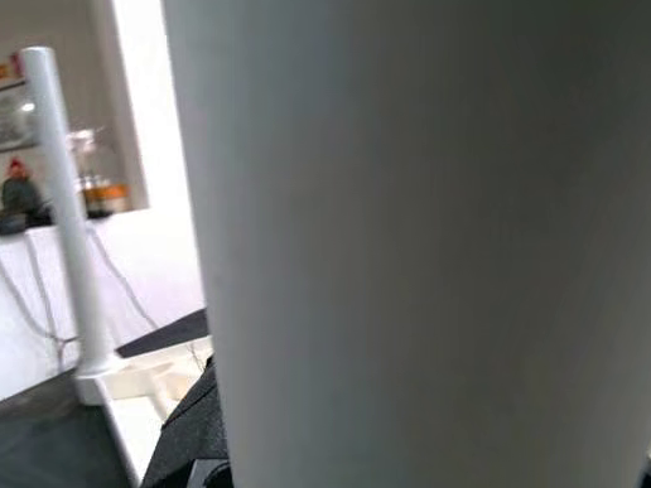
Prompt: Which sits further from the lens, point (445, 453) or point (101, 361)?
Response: Point (101, 361).

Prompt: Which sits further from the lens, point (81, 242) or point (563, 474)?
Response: Point (81, 242).

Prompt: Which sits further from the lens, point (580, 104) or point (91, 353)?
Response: Point (91, 353).

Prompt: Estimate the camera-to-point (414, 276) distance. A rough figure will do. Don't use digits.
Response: Two inches.

